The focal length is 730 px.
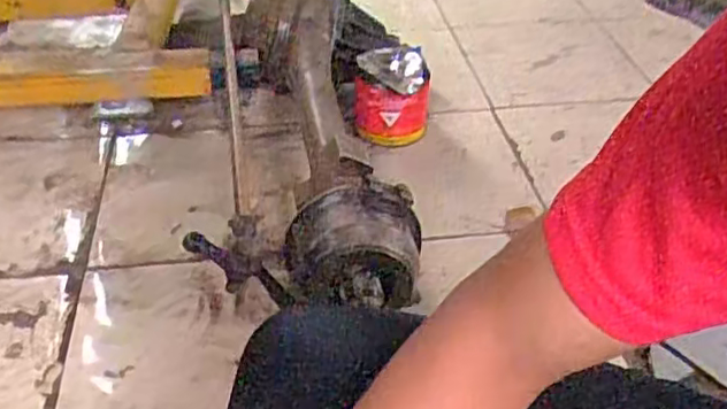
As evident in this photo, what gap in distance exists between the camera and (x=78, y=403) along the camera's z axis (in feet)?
3.333

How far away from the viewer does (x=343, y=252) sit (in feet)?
3.141

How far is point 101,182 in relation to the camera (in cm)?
136.1

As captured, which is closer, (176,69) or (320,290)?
(320,290)

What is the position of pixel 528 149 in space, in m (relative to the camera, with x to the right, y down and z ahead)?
(0.325, -0.108, 1.442)

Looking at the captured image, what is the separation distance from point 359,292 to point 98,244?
1.698 feet

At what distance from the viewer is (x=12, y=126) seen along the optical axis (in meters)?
1.439

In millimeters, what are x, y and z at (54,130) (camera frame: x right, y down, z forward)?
(-620, -149, 1469)

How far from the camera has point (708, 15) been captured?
1.747m

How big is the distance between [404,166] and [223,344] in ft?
1.779

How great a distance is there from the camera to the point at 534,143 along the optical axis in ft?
4.778

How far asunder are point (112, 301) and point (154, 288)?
6.8 cm

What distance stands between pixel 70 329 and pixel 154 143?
59.5 cm

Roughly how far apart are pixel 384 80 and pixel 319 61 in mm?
138

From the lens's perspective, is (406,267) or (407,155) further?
(407,155)

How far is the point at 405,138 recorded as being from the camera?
1.445 metres

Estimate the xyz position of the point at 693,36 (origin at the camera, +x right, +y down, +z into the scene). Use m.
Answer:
(0.782, -0.400, 1.737)

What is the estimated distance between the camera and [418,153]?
1.467 metres

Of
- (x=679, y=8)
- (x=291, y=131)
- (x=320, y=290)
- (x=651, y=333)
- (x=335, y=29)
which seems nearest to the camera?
(x=651, y=333)

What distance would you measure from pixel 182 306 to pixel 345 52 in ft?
1.821

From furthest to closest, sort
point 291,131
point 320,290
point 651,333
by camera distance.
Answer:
point 291,131 > point 320,290 > point 651,333

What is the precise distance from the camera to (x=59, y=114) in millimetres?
1443
